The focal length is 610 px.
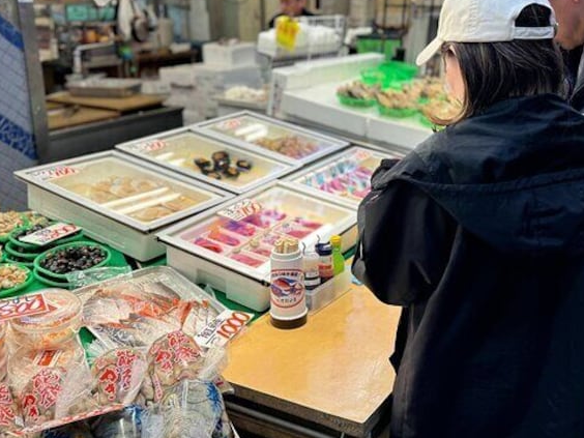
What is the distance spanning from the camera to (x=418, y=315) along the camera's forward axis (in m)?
1.54

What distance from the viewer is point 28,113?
10.4ft

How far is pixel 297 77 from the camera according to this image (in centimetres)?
399

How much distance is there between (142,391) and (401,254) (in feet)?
2.38

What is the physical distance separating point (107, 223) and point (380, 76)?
2617mm

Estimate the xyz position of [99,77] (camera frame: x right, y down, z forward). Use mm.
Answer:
(-1880, -1397, 6044)

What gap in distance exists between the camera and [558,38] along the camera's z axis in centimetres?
192

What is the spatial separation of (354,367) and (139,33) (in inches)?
236

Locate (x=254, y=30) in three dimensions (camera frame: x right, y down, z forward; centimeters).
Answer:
(-55, -279, 892)

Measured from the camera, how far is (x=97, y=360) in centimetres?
159

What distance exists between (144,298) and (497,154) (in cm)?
141

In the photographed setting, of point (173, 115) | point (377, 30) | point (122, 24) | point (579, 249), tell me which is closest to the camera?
point (579, 249)

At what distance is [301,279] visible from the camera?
2.08 meters

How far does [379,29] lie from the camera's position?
573cm

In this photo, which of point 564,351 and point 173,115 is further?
point 173,115

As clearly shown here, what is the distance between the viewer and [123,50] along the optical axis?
678 cm

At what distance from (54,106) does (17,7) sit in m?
1.47

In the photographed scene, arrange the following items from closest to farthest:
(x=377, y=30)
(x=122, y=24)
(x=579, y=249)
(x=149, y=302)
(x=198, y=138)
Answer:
1. (x=579, y=249)
2. (x=149, y=302)
3. (x=198, y=138)
4. (x=377, y=30)
5. (x=122, y=24)

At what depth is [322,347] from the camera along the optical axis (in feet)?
6.51

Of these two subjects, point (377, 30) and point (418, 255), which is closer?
point (418, 255)

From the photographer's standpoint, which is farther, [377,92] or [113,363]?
[377,92]

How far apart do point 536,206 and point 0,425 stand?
1.31 meters

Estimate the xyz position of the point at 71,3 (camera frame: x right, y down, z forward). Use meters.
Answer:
(-2.38, -2.34, 6.66)
